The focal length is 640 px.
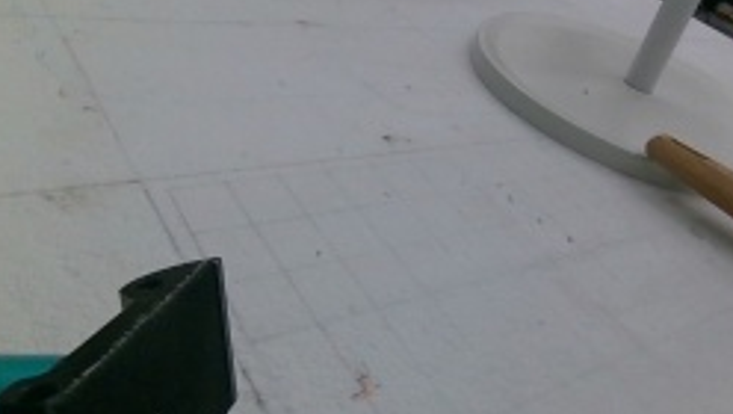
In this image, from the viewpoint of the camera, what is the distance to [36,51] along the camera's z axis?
0.897 ft

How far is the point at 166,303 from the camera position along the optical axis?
78 millimetres

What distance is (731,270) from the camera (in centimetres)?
25.5

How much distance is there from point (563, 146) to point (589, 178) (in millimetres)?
29

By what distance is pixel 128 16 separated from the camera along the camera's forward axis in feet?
1.055

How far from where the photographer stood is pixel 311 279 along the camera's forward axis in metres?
0.195

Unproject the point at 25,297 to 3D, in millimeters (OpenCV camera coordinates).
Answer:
(-83, 23, 166)

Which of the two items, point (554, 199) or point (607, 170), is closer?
point (554, 199)

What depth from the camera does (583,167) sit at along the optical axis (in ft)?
1.002

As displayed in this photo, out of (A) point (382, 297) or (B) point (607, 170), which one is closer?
(A) point (382, 297)

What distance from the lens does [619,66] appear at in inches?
16.36

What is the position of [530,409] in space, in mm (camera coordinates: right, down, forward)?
(45, 56, 169)

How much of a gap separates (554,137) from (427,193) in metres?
0.106

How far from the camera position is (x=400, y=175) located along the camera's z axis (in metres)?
0.258

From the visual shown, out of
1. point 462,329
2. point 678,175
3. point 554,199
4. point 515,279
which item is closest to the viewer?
point 462,329

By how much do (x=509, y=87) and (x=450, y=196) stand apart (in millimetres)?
114

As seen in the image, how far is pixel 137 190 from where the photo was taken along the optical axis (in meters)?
0.213

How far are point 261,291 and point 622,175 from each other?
0.202 metres

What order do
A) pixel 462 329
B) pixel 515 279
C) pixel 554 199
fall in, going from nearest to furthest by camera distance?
pixel 462 329 → pixel 515 279 → pixel 554 199

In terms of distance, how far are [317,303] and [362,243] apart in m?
0.035

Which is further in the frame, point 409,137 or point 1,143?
point 409,137

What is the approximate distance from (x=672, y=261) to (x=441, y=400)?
0.457 feet

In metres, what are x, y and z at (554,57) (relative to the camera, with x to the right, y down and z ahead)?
(0.117, -0.092, 0.392)
